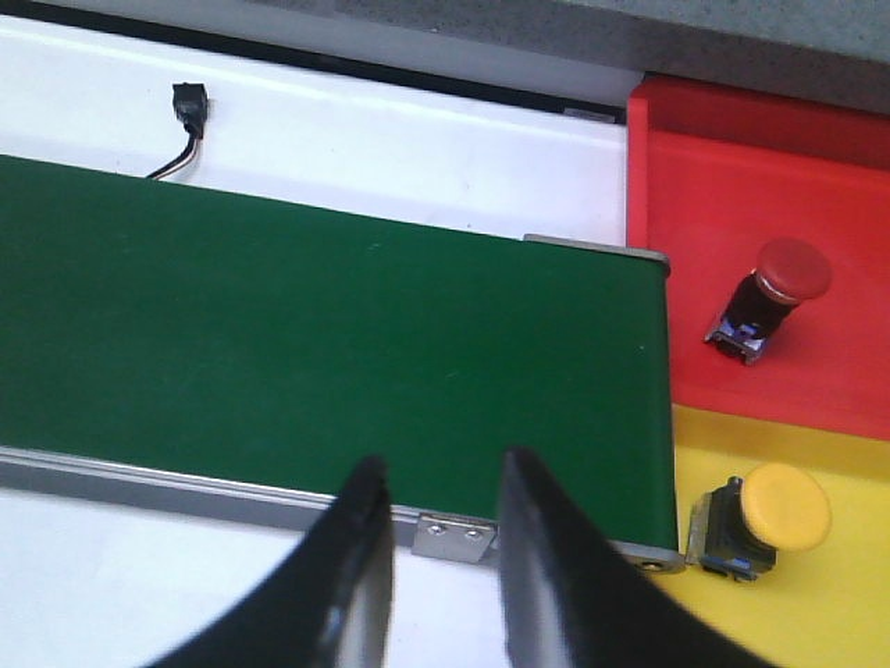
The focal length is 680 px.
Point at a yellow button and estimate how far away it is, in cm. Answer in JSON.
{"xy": [786, 508], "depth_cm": 29.2}
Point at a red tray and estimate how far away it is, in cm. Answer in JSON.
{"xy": [737, 170], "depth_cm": 49.4}
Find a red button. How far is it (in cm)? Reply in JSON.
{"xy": [796, 270], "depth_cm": 35.8}
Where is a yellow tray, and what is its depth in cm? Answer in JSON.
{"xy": [816, 611], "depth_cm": 34.5}
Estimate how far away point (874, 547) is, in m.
0.362
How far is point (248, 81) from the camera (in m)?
0.493
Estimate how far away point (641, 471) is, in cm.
30.3
